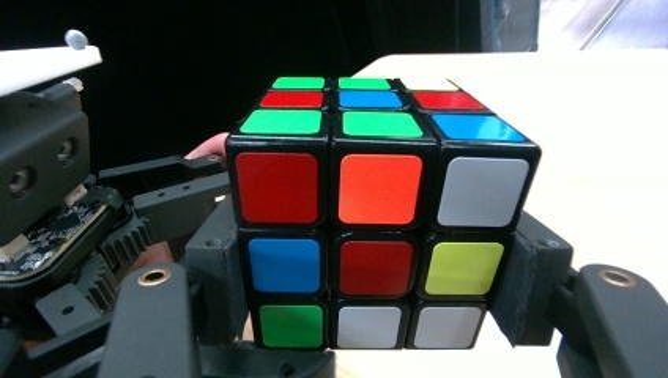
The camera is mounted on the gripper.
**Question:** Is it the cube at [371, 205] or the spot at [601, 222] that's farther from the camera? Answer in a sentence.
**Answer:** It's the spot at [601, 222].

**Question:** Less than 2 inches from the camera: is that where the spot at [46, 111] is?
**Answer:** no

**Question:** Along the viewing direction, how far away is the spot at [547, 118]? Roughly is fine. Tell me briefly.
**Answer:** Close to 13 inches.

**Question:** For the log: distance between the spot at [46, 111] and the spot at [544, 281]? Roughly is fine. Answer in a sentence.
**Answer:** It's about 6 inches.

**Question:** Depth comparison between the spot at [563, 181] and the spot at [196, 63]: which is farther? Answer in a sentence.
**Answer:** I think the spot at [196, 63].

**Question:** Report the point-to-point distance between the spot at [547, 118] and the cube at [371, 205]. Roughly is fine. Tell me briefly.
**Answer:** ~13 inches

**Question:** Determine the distance from the spot at [563, 181] to the spot at [196, 63]. Roughly is fine. Tell me briefly.
**Answer:** Roughly 36 inches in a straight line.

